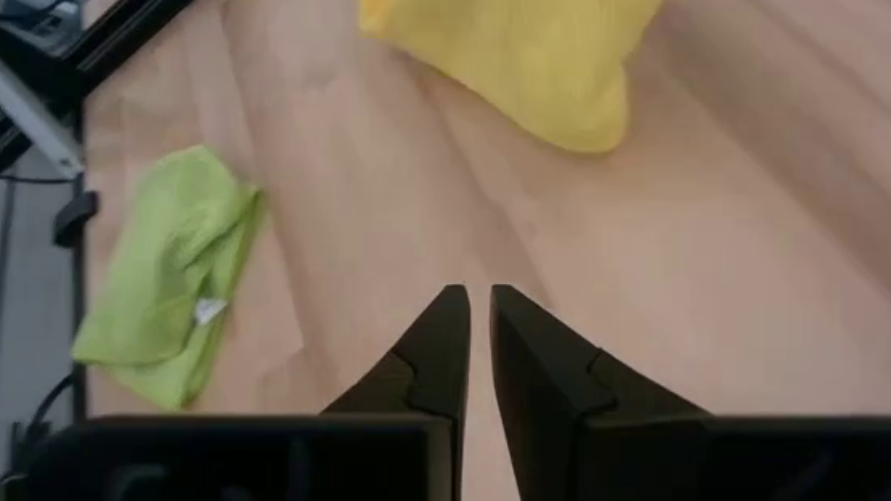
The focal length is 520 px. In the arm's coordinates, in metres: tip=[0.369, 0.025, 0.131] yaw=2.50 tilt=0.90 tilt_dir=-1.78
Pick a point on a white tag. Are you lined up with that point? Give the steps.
White tag: at (209, 305)
Going straight down, the gripper lands at: (613, 380)
Gap right in the picture ≈ -0.246 m
Gap up in the picture ≈ 0.058 m
Picture right, in the arm's axes = (cos(yaw), sin(yaw)) = (cos(2.50), sin(2.50)) = (-0.801, 0.598)
Picture up, in the arm's axes = (-sin(yaw), cos(yaw)) = (-0.598, -0.801)
Move = gap right × picture right + gap up × picture up = -0.246 × (-0.801, 0.598) + 0.058 × (-0.598, -0.801) = (0.162, -0.194) m
New position = tip + move = (0.369, 0.025) + (0.162, -0.194) = (0.531, -0.169) m
Length of the move = √(0.162² + (-0.194)²) = 0.253 m
Lined up (within 0.02 m)? 0.253 ≥ 0.02, so no
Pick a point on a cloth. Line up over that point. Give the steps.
Cloth: at (148, 334)
Going straight down, the gripper lands at: (613, 380)
Gap right in the picture ≈ -0.284 m
Gap up in the picture ≈ 0.040 m
Picture right, in the arm's axes = (cos(yaw), sin(yaw)) = (cos(2.50), sin(2.50)) = (-0.801, 0.598)
Picture up, in the arm's axes = (-sin(yaw), cos(yaw)) = (-0.598, -0.801)
Move = gap right × picture right + gap up × picture up = -0.284 × (-0.801, 0.598) + 0.040 × (-0.598, -0.801) = (0.204, -0.202) m
New position = tip + move = (0.369, 0.025) + (0.204, -0.202) = (0.573, -0.177) m
Length of the move = √(0.204² + (-0.202)²) = 0.287 m
Lined up already (within 0.02 m)? 0.287 ≥ 0.02, so no
